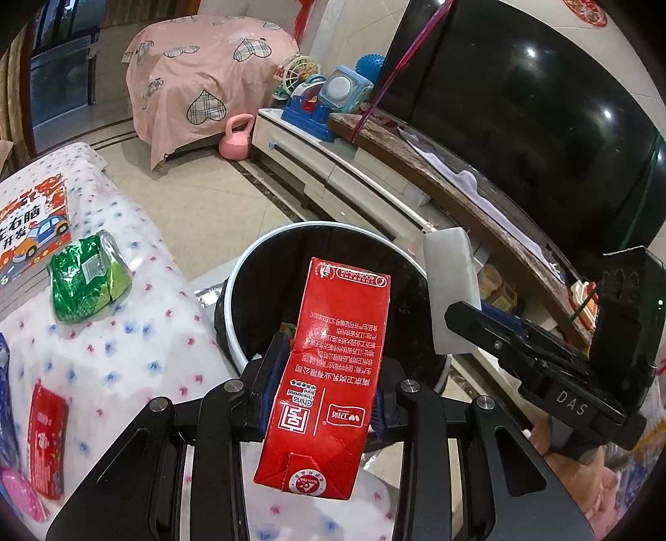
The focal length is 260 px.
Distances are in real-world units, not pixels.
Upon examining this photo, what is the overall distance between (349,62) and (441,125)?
0.66 m

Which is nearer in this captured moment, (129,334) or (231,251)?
(129,334)

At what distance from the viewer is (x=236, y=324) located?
179 millimetres

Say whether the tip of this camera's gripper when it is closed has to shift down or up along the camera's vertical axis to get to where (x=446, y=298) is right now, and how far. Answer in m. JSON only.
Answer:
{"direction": "up", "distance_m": 0.020}

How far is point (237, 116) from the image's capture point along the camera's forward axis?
1097mm

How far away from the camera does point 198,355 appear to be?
0.17 m

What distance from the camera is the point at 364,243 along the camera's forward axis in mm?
275

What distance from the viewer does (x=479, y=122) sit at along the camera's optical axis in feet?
2.15

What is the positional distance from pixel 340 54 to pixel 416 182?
0.94 metres

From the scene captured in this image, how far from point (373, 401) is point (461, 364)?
3.159 ft

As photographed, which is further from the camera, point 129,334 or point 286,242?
point 286,242

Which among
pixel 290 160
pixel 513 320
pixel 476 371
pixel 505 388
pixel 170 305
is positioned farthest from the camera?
pixel 290 160

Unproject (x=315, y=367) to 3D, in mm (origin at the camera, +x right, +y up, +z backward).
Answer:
(-1, -30, -79)

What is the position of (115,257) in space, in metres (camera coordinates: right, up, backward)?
(-0.164, 0.012, -0.159)

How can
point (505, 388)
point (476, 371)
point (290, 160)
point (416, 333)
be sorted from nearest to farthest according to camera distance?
point (416, 333) → point (505, 388) → point (476, 371) → point (290, 160)

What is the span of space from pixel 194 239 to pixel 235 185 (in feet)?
1.29

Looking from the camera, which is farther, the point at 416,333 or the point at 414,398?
the point at 416,333

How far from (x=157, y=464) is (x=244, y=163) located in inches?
56.29

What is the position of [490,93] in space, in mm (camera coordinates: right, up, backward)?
(589, 620, -573)

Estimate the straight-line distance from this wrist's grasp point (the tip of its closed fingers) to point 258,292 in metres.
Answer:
0.14

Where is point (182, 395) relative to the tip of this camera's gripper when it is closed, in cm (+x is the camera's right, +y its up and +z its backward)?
(-9.6, -5.1, -1.6)

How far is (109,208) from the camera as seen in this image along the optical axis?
0.22 metres

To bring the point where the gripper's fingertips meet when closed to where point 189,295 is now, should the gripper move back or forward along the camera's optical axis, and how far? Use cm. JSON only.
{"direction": "forward", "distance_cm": 7.6}

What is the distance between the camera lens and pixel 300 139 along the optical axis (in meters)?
0.97

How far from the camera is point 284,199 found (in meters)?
1.15

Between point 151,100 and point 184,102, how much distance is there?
7.14 inches

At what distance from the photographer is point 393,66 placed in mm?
710
